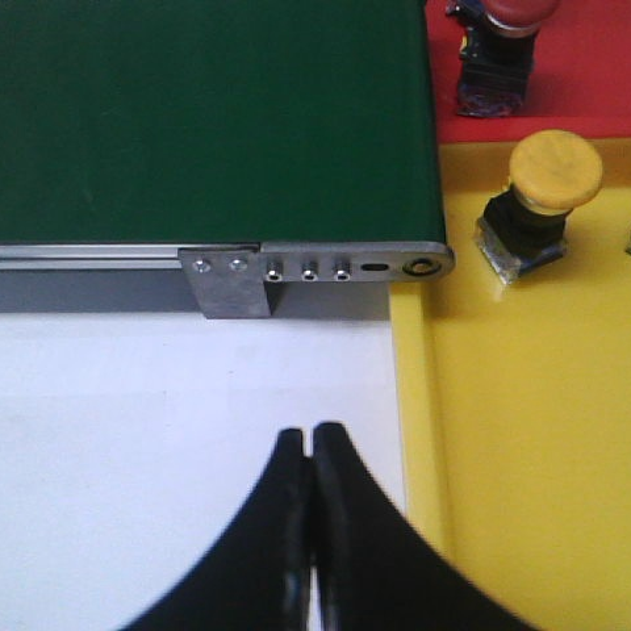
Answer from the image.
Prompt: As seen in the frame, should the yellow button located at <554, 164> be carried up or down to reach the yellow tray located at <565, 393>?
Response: down

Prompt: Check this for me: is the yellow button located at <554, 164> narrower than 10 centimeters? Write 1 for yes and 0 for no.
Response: 1

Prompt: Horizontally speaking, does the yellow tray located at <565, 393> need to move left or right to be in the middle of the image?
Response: left

